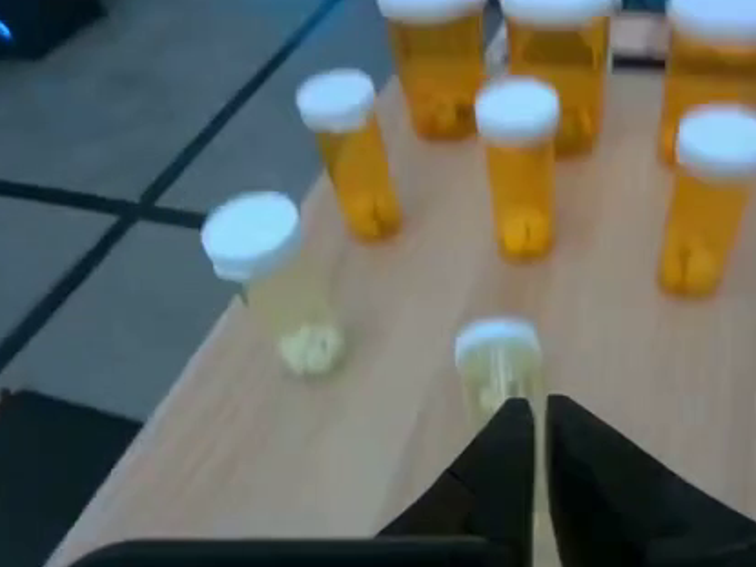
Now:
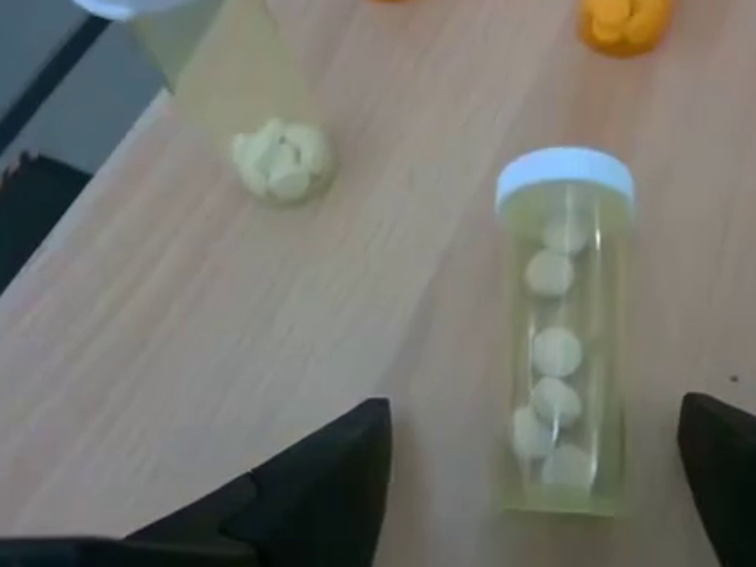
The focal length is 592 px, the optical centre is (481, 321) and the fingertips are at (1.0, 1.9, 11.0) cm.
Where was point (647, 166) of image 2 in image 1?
[551, 325]
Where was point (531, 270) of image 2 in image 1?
[483, 398]
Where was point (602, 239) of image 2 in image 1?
[522, 374]
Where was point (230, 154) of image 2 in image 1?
[279, 350]
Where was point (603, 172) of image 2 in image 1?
[520, 336]
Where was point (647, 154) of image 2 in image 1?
[550, 318]
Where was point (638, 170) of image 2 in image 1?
[543, 331]
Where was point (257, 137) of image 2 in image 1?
[296, 337]
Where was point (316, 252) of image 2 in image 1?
[339, 405]
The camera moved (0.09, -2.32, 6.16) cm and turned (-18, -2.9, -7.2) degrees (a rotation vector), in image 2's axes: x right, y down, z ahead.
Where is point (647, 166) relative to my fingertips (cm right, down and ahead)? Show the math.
In image 1: (551, 325)
Lens distortion: small
Corrected for the turn = (551, 325) rotated by (18, 2.9, 7.2) degrees = (597, 144)
Disparity in x = 597 − 647 = -50 px
Pixels from centre = 597 − 481 = 116 px
Depth = (focal length × move right − pixels from centre × move ahead) ÷ disparity = (592 × 0.09 − 116 × 6.16) ÷ (-50) = (53.28 − 714.56) ÷ (-50) = -661.28 ÷ (-50) = 13.2 cm
Right of the camera = (x − centre x) × depth ÷ focal length = (647 − 481) × 13.2 ÷ 592 = 3.7 cm
Down from the camera = (y − centre y) × depth ÷ focal length = (166 − 321) × 13.2 ÷ 592 = -3.5 cm
From the fingertips = (right, down, depth) − fingertips = (3.7, -3.5, 13.2) − (1.0, 1.9, 11.0) = (2.7, -5.4, 2.2) cm
Between the fingers? no
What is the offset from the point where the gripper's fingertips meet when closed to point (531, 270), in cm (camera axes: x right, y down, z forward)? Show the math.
In image 1: (483, 398)
Lens distortion: small
Corrected for the turn = (483, 398) rotated by (18, 2.9, 7.2) degrees = (515, 212)
Disparity in y = 212 − 270 = -58 px
Pixels from centre = 212 − 321 = -109 px
Depth = (focal length × move down − pixels from centre × move ahead) ÷ disparity = (592 × (-2.32) − (-109) × 6.16) ÷ (-58) = (-1373.44 − (-671.44)) ÷ (-58) = -702 ÷ (-58) = 12.1 cm
Right of the camera = (x − centre x) × depth ÷ focal length = (531 − 481) × 12.1 ÷ 592 = 1.0 cm
Down from the camera = (y − centre y) × depth ÷ focal length = (270 − 321) × 12.1 ÷ 592 = -1.0 cm
From the fingertips = (right, down, depth) − fingertips = (1.0, -1.0, 12.1) − (1.0, 1.9, 11.0) = (0.0, -2.9, 1.1) cm
Between the fingers? no
